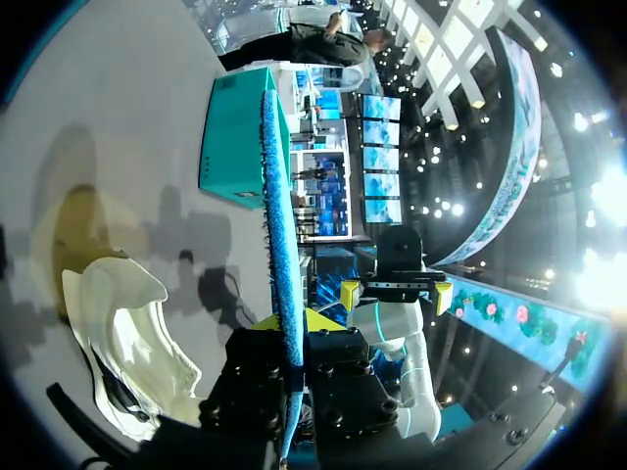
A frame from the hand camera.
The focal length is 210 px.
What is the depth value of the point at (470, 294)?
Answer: 344 centimeters
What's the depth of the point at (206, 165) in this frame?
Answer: 37 centimeters
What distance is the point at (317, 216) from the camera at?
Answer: 648 centimeters
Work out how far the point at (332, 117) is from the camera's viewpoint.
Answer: 603 centimeters
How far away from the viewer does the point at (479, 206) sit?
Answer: 356 centimeters
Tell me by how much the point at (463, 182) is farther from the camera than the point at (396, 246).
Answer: 374 centimeters
